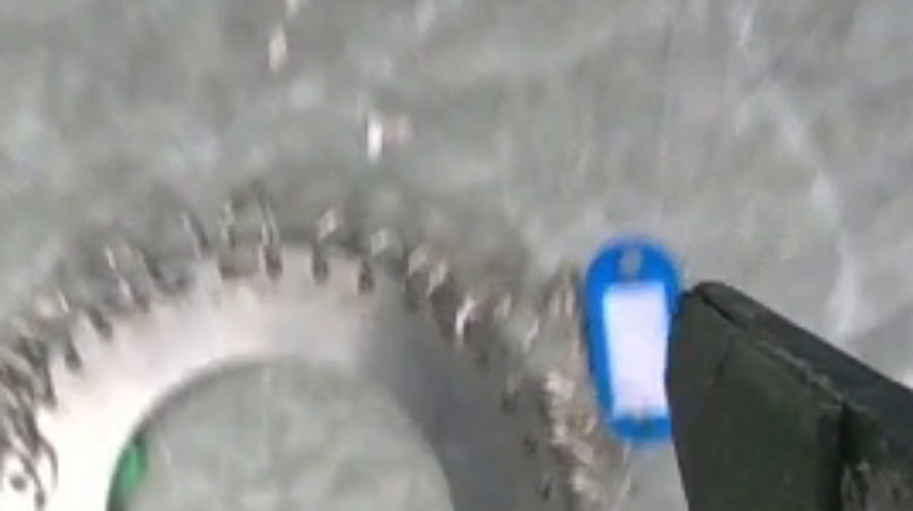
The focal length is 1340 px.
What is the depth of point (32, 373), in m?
0.338
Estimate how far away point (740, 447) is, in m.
0.132
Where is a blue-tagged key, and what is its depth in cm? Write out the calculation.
Pixel: (631, 284)
Endpoints: (633, 240), (633, 441)
Size in pixels = 441 − 240 = 201 px
Actual size ≈ 4.9 cm
Distance = focal length × actual size / size in pixels = 1340 × 4.9 / 201 = 32.7 cm
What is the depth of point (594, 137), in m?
0.322
